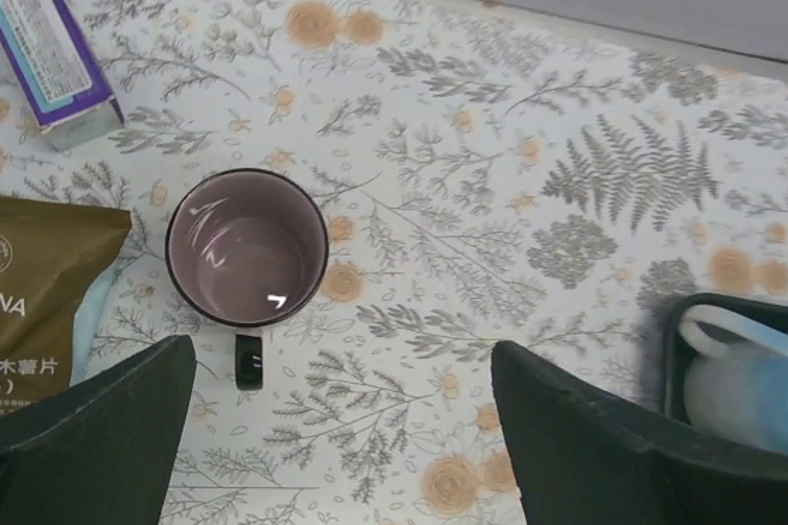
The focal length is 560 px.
As the picture shows it, must the brown snack bag at (0,270) be moved right or left so that it lines up with the unmoving gripper?
Options: left | right
-> right
Would the mug at (246,236) remain out of reach after the fingertips travel 20 in straight toward it?
Options: No | Yes
-> No
